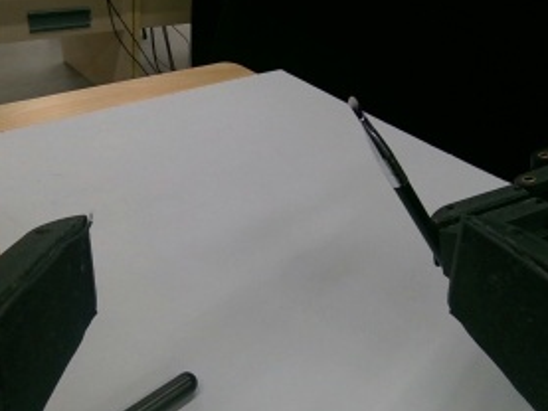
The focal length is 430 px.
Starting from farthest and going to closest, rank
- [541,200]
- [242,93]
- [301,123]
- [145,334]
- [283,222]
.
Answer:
[242,93] > [301,123] > [283,222] > [145,334] > [541,200]

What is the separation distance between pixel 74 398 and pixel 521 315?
0.691 ft

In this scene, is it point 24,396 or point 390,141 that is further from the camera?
point 390,141

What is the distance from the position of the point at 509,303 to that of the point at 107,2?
1.67 metres

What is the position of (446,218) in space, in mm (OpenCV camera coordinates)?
(66, 5, 174)

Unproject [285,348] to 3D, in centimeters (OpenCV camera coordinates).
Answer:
(0.7, 8.8, 26.3)

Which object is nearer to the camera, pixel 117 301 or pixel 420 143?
pixel 117 301

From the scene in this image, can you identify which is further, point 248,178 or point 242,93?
point 242,93

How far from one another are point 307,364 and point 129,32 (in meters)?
1.61

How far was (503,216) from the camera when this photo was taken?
17.5 centimetres

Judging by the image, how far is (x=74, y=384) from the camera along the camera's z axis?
0.705 feet

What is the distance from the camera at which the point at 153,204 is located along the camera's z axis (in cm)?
34.5

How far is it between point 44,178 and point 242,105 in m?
0.26

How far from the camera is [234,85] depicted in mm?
572

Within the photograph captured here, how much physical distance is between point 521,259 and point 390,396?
0.666 ft

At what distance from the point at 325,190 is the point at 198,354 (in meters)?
0.21

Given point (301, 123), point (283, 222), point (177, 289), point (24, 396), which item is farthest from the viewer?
point (301, 123)

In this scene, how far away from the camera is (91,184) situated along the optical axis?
1.141 feet

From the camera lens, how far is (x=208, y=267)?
302mm

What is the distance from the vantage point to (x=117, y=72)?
1.70 metres

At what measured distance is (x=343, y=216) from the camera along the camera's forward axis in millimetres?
385

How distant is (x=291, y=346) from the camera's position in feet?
0.87

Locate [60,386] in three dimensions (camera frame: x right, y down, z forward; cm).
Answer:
(-11.2, 9.5, 21.2)
